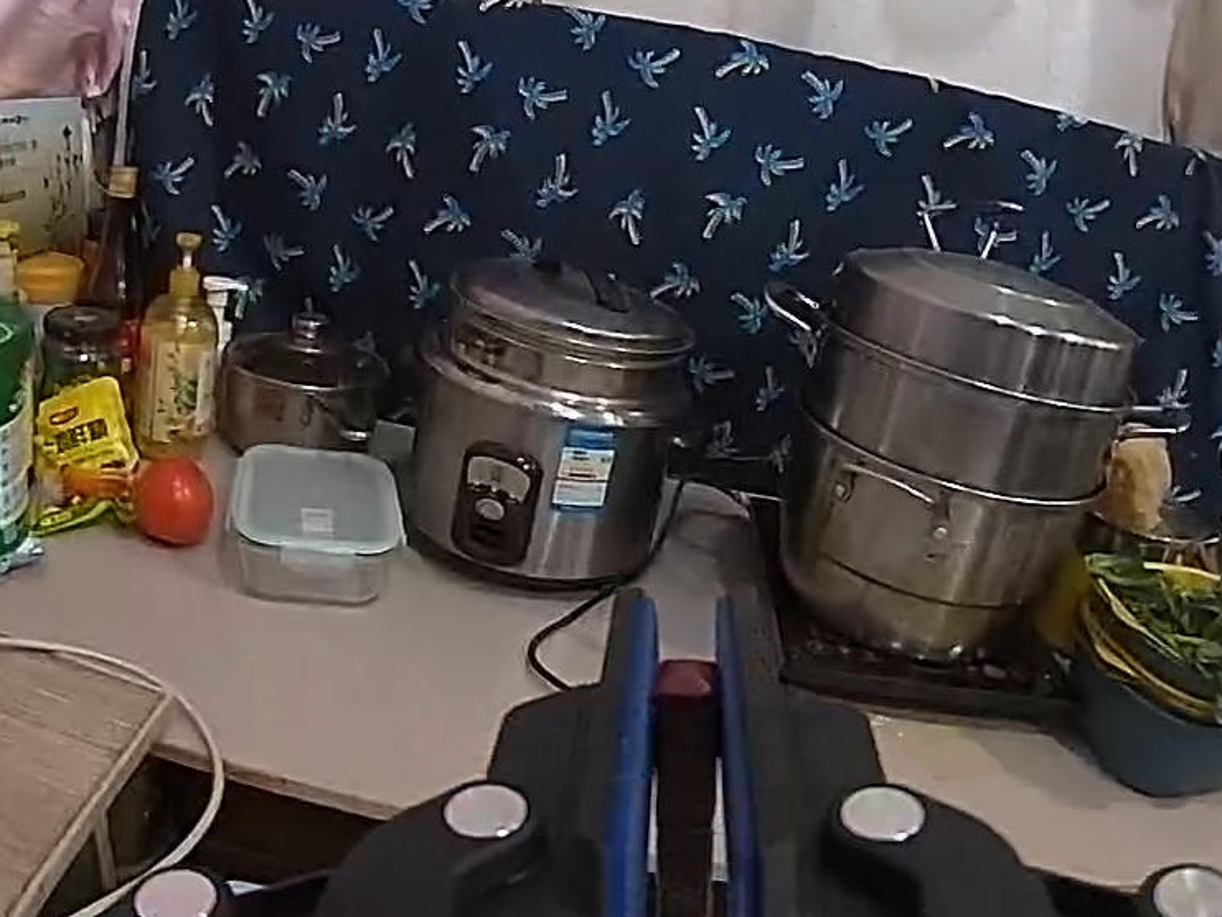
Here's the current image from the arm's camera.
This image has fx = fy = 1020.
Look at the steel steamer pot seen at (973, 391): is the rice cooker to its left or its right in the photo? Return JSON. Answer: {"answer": "left"}
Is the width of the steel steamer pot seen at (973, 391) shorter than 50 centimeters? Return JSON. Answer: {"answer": true}
